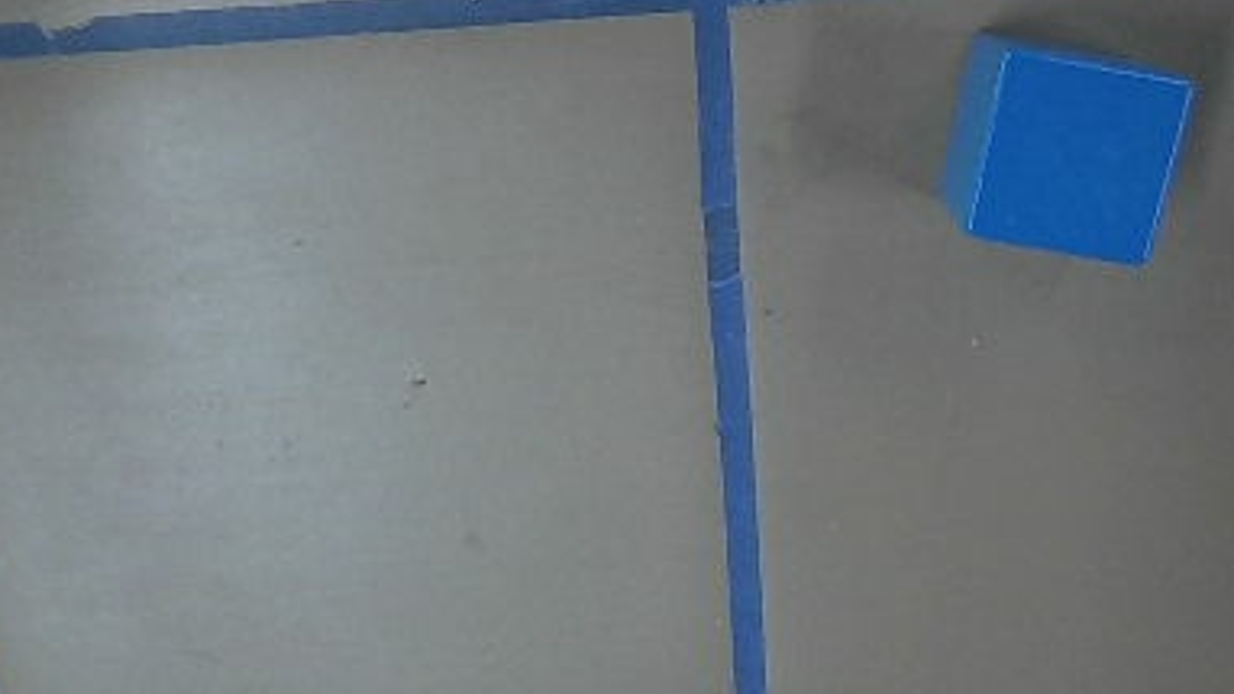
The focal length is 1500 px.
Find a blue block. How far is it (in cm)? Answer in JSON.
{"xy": [1064, 137], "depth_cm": 37.7}
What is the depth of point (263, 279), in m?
0.441
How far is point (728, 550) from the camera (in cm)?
45.9
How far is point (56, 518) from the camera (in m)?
0.461
